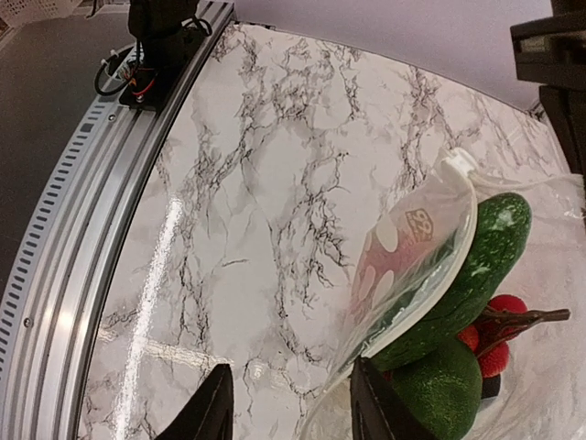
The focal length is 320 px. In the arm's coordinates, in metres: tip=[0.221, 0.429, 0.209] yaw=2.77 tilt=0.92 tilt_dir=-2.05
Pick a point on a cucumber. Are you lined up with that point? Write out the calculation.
Cucumber: pixel (504, 226)
Spot straight below the gripper: (255, 367)
Gap right in the image ≈ 0.083 m
Gap up in the image ≈ 0.046 m
Image right, in the arm's axes = (cos(yaw), sin(yaw)) = (cos(2.77), sin(2.77)) = (-0.932, 0.363)
Image up, in the arm's axes = (-sin(yaw), cos(yaw)) = (-0.363, -0.932)
Move = gap right × image right + gap up × image up = 0.083 × (-0.932, 0.363) + 0.046 × (-0.363, -0.932) = (-0.094, -0.013) m
New position = tip + move = (0.221, 0.429) + (-0.094, -0.013) = (0.127, 0.416) m
Distance to move = √((-0.094)² + (-0.013)²) = 0.095 m
Lined up (within 0.02 m)? 0.095 ≥ 0.02, so no
